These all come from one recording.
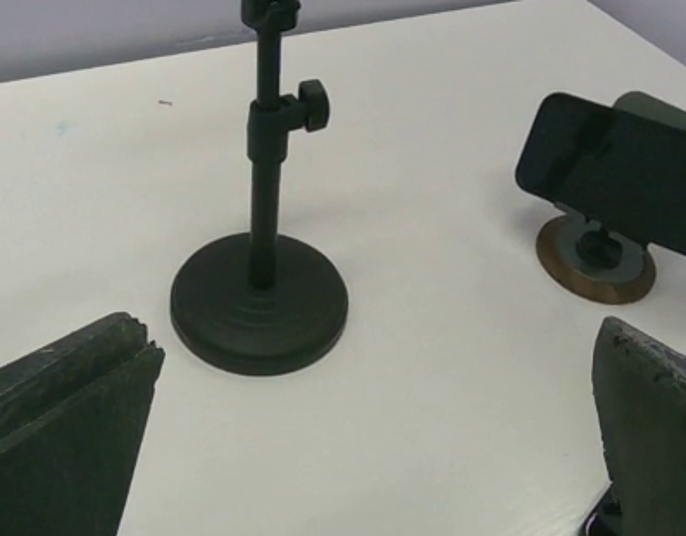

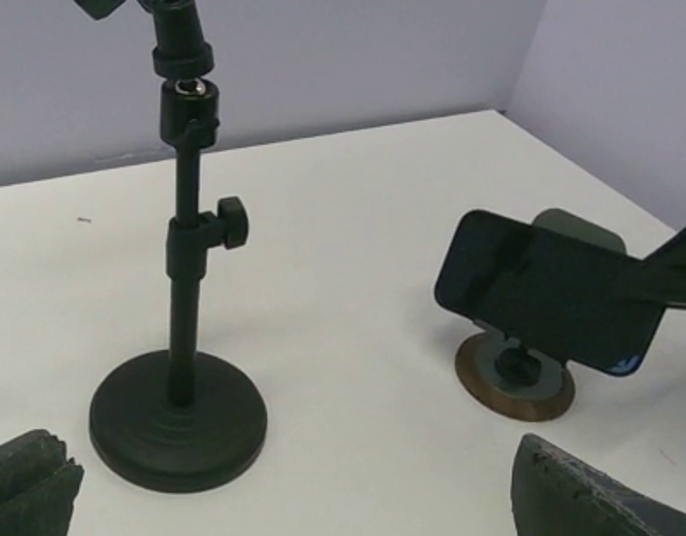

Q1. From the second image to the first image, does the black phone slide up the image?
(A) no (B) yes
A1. B

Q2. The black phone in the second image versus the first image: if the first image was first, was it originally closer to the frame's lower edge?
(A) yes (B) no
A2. B

